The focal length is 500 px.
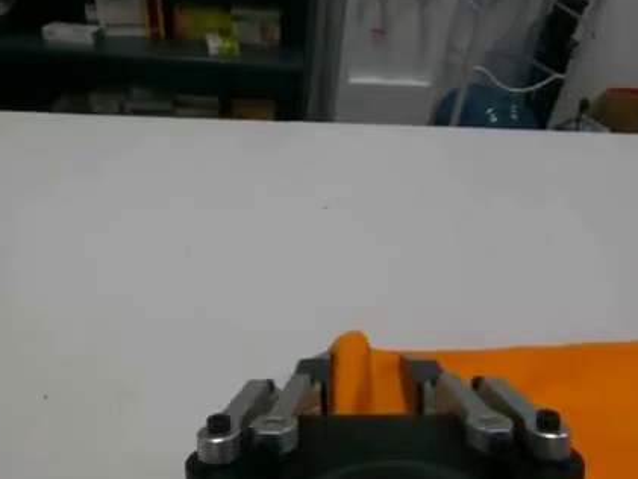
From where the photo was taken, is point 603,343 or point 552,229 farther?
point 552,229

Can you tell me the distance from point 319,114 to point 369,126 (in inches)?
48.27

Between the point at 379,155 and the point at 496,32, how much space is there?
161.2 centimetres

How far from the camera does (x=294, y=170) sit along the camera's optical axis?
1.176 ft

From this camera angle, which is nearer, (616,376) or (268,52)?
(616,376)

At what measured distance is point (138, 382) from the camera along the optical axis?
0.704ft

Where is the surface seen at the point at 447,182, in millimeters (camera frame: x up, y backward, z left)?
(42, -363, -95)

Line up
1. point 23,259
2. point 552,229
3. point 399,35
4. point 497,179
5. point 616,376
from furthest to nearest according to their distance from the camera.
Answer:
point 399,35 → point 497,179 → point 552,229 → point 23,259 → point 616,376

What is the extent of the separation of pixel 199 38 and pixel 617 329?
1.502 metres

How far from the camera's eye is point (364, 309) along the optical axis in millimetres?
258

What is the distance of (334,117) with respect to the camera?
1465 mm

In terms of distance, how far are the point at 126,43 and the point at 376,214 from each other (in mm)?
1375

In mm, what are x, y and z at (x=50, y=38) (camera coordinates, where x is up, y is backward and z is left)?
(540, -1379, 721)

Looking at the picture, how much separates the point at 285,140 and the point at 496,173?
165 millimetres

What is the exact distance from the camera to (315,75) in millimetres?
1545

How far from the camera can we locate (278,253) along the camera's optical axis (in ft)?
0.938

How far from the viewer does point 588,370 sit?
23.4cm

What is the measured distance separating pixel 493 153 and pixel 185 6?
1383 millimetres

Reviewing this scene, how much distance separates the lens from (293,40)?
5.219 ft

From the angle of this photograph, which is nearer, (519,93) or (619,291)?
(619,291)

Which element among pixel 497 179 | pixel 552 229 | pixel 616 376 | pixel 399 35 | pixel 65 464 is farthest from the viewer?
pixel 399 35

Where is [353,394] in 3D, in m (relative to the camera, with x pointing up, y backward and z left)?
(-0.074, -0.236, -0.017)

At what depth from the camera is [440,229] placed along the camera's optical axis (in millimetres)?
317
